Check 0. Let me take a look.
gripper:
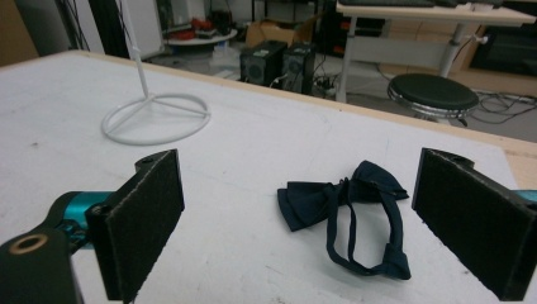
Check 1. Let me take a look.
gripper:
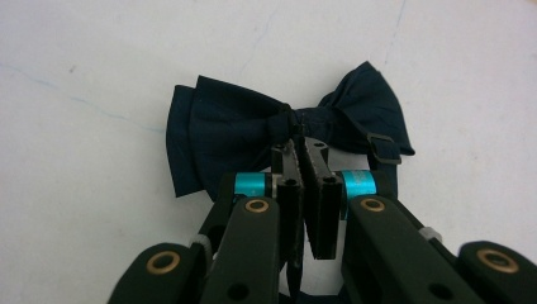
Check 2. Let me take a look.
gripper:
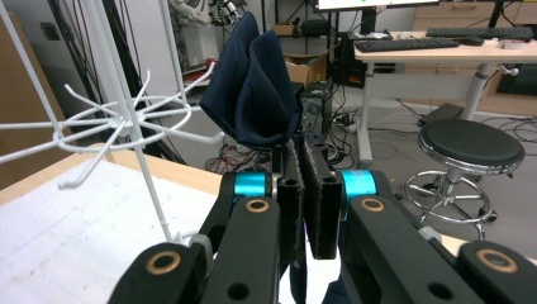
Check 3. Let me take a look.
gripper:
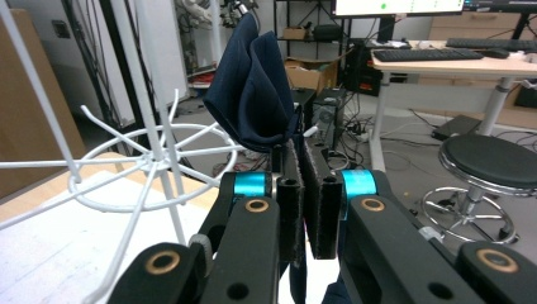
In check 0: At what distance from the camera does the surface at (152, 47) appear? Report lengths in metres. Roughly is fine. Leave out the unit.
2.3
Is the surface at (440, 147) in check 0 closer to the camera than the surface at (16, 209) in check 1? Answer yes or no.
no
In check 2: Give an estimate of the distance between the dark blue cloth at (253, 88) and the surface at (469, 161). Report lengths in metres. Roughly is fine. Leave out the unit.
1.0
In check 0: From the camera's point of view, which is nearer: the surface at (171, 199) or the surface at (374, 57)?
surface at (171, 199)
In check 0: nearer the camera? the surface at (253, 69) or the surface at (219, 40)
surface at (253, 69)
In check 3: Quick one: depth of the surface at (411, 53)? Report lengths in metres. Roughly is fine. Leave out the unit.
1.2
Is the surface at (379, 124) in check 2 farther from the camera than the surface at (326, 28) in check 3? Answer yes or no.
no
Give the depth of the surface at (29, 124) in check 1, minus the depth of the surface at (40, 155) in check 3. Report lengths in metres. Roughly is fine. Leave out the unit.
-1.5
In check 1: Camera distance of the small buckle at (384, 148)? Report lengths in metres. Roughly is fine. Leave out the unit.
0.1
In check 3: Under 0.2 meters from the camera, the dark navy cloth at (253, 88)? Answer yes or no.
yes
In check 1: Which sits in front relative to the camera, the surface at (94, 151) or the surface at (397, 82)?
surface at (94, 151)
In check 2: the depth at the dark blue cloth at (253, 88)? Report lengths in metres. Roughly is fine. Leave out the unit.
0.1
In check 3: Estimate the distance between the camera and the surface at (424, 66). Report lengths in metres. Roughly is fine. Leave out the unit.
1.1
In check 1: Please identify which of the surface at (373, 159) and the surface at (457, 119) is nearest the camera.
surface at (373, 159)
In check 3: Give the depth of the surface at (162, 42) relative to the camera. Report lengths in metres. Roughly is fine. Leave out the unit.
2.1
